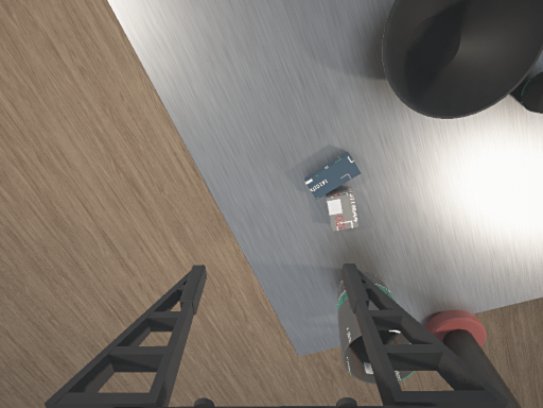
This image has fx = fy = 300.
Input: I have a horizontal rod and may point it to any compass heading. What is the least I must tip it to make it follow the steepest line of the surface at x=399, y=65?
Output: ~51°
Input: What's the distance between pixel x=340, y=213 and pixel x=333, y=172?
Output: ~6.1 centimeters
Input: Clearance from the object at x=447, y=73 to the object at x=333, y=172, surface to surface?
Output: ~9.1 centimeters
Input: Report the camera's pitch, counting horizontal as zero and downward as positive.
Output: ~67°
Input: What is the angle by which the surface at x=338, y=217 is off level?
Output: ~0°
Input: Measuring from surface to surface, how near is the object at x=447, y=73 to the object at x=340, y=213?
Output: ~12.9 centimeters
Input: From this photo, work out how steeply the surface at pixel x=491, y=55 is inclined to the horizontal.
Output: ~54°
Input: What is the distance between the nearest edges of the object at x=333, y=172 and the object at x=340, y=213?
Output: ~0.5 centimeters
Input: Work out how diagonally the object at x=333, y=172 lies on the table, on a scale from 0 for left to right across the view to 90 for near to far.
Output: ~35°
